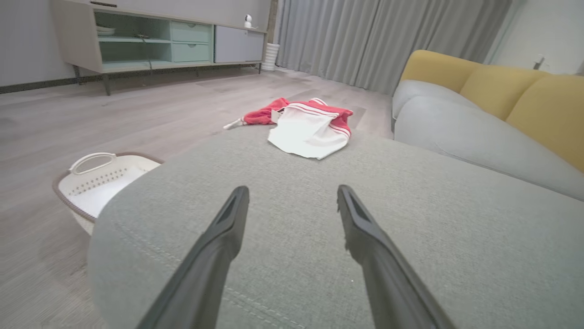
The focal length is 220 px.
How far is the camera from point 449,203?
29.9 cm

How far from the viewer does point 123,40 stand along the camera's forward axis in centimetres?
136.8

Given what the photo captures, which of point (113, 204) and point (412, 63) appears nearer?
point (113, 204)

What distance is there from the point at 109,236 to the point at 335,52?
3.957m

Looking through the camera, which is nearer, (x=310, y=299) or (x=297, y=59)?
(x=310, y=299)

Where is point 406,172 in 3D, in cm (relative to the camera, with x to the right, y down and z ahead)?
(18.3, -0.3, 35.5)

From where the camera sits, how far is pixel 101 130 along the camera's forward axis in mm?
1031

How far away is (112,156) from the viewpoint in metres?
0.636

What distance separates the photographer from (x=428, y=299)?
56 mm

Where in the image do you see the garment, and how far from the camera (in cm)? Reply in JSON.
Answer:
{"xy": [310, 128], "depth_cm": 39.4}

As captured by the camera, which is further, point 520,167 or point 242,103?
point 242,103

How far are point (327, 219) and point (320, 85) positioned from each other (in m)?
3.141

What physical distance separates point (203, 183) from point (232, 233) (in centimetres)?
21.5

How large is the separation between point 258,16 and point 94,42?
7.725 ft

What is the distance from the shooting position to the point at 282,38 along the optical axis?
371.8 centimetres

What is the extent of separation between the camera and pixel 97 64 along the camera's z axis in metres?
1.278

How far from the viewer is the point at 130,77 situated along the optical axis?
5.850ft

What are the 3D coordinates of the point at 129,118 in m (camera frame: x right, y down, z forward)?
(-0.894, -0.310, 1.196)
